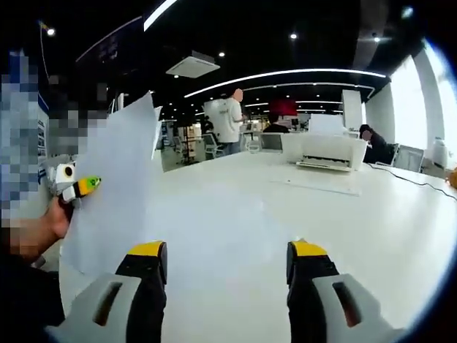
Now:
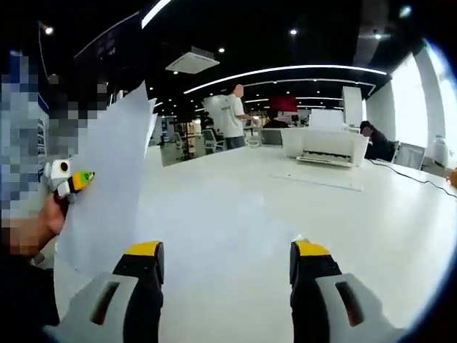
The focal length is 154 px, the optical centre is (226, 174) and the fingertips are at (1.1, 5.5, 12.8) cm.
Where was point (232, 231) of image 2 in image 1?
[233, 235]
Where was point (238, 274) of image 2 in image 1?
[239, 276]
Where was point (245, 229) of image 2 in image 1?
[245, 233]
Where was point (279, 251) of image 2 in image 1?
[278, 255]
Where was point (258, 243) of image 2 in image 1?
[258, 246]
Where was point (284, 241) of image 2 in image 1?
[282, 244]
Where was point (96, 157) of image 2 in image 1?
[101, 162]
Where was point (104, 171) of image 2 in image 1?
[109, 175]
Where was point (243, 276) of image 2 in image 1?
[243, 277]
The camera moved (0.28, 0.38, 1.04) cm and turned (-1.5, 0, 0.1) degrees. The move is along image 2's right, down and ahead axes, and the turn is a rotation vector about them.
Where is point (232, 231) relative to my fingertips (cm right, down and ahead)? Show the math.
In image 1: (233, 235)
Lens distortion: small
Without the rotation = (233, 235) rotated by (1.5, 0, -0.1) degrees = (233, 230)
Disparity in x = 233 - 232 = 1 px, too small to triangulate
Estimated depth ≈ 21.7 cm
Right of the camera ≈ 0.9 cm
Down from the camera ≈ 8.5 cm
From the fingertips = (right, down, depth) - fingertips = (0.9, 8.5, 21.7) - (1.1, 5.5, 12.8) = (-0.2, 3.0, 8.9) cm
Between the fingers? no
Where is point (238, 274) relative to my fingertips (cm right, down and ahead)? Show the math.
In image 1: (239, 276)
Lens distortion: too large to triangulate
Estimated depth ≈ 14.0 cm
Right of the camera ≈ 1.3 cm
Down from the camera ≈ 10.8 cm
From the fingertips = (right, down, depth) - fingertips = (1.3, 10.8, 14.0) - (1.1, 5.5, 12.8) = (0.2, 5.3, 1.2) cm
Between the fingers? no
